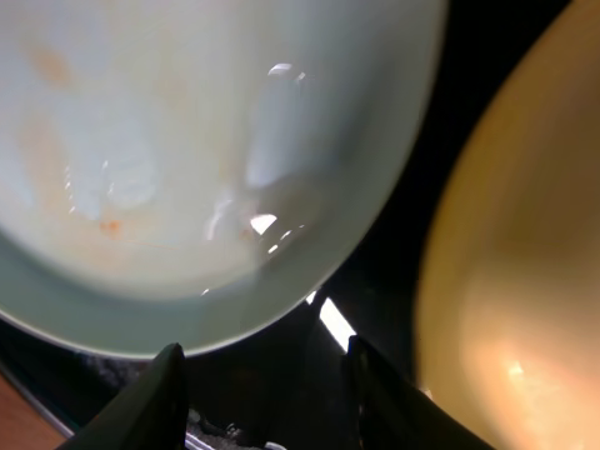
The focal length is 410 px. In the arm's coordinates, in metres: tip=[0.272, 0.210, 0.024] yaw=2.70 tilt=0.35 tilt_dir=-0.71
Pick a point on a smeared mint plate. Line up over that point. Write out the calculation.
Smeared mint plate: at (135, 149)
Where the gripper would land: (285, 313)
Error right in the image ≈ -0.046 m
Error up in the image ≈ 0.046 m
Image right, in the arm's axes = (cos(yaw), sin(yaw)) = (cos(2.70), sin(2.70)) = (-0.904, 0.427)
Image up, in the arm's axes = (-sin(yaw), cos(yaw)) = (-0.427, -0.904)
Move = error right × image right + error up × image up = -0.046 × (-0.904, 0.427) + 0.046 × (-0.427, -0.904) = (0.022, -0.061) m
Goal = tip + move = (0.272, 0.210) + (0.022, -0.061) = (0.294, 0.149) m
Distance to move = √(0.022² + (-0.061)²) = 0.065 m
Already lined up (within 0.02 m)? 0.065 ≥ 0.02, so no
